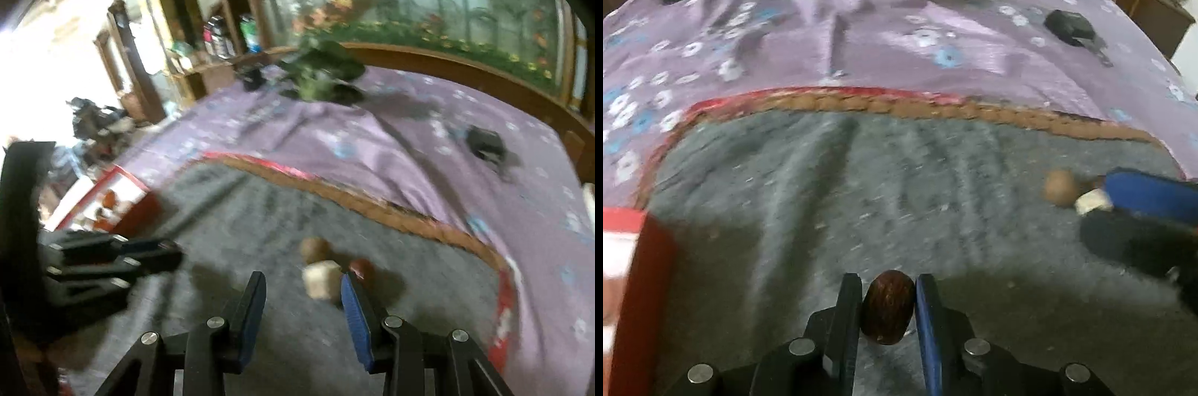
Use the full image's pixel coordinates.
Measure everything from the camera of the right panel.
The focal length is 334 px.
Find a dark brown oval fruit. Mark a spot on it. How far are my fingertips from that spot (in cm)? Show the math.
Where the fingertips would meet: pixel (885, 293), depth ≈ 13.1 cm
Dark brown oval fruit: pixel (887, 312), depth ≈ 10.7 cm
Ahead = object depth - fingertip depth = 10.7 - 13.1 = -2.4 cm
Right of the fingertips ≈ 0.1 cm
Down from the fingertips ≈ 0.1 cm
Total distance = sqrt(ahead^2 + right^2 + down^2) = sqrt((-2.4)^2 + 0.1^2 + 0.1^2) = 2.4 cm
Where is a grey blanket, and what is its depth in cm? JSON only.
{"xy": [890, 205], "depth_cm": 16.6}
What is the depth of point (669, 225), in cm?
15.0
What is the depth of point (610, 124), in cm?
19.6
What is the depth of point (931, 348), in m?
0.080
